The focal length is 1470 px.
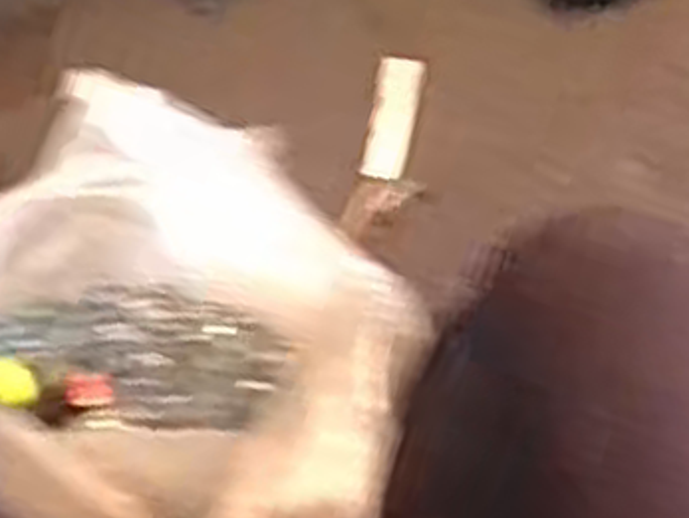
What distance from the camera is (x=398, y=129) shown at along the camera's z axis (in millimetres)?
1006

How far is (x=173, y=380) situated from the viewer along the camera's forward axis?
631mm

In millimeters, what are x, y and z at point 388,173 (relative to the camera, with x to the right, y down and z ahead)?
(30, -58, 1001)

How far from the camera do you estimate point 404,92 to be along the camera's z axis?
100.9cm

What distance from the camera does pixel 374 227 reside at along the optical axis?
1000 millimetres

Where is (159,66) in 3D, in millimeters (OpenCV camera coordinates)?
(-133, -139, 1058)

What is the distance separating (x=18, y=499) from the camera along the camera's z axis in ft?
1.815

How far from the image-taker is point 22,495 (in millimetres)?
554

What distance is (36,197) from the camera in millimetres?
573

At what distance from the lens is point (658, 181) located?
1.057 m

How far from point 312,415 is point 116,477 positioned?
0.110 meters

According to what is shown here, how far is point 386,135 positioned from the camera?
1011 mm

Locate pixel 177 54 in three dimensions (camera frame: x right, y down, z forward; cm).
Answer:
(-12.0, -14.8, 105.7)
